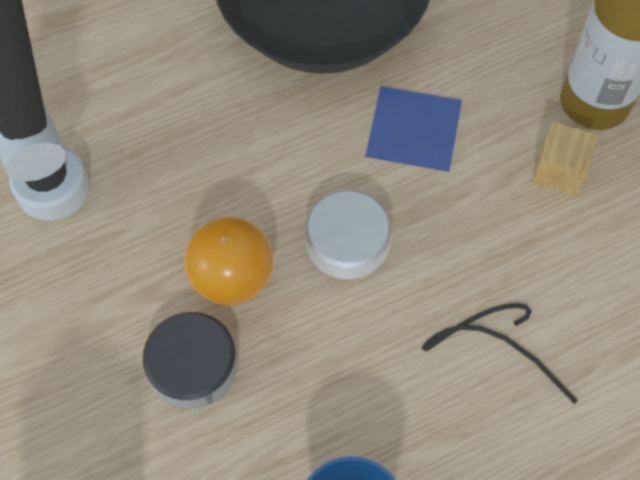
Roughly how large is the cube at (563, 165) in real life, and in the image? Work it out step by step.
True size ≈ 6.4 cm
Edges: (556, 189), (574, 128)
Size in pixels = √((574 − 556)² + (189 − 128)²) = 64 px
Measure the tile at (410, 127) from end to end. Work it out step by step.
True size ≈ 8.7 cm
Edges: (373, 121), (455, 135)
Size in pixels = √((455 − 373)² + (135 − 121)²) = 83 px
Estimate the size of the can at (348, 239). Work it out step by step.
True size ≈ 8.8 cm
Edges: (348, 190), (348, 279)
Size in pixels = 279 − 190 = 89 px
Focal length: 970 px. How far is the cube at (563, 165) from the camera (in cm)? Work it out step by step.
Depth = focal length × true size / size in pixels = 970 × 6.4 / 64 = 97.0 cm
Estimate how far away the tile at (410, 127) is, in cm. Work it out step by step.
Depth = focal length × true size / size in pixels = 970 × 8.7 / 83 = 101.7 cm
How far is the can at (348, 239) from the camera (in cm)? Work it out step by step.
Depth = focal length × true size / size in pixels = 970 × 8.8 / 89 = 95.9 cm
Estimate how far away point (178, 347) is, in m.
0.888
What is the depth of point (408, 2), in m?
1.092
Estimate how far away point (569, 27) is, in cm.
108.6
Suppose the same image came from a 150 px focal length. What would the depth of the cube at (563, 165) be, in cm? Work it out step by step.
Depth = focal length × true size / size in pixels = 150 × 6.4 / 64 = 15.0 cm
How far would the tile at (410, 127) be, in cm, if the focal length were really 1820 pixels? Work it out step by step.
Depth = focal length × true size / size in pixels = 1820 × 8.7 / 83 = 190.8 cm
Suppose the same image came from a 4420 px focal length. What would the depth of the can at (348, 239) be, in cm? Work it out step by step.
Depth = focal length × true size / size in pixels = 4420 × 8.8 / 89 = 437.0 cm
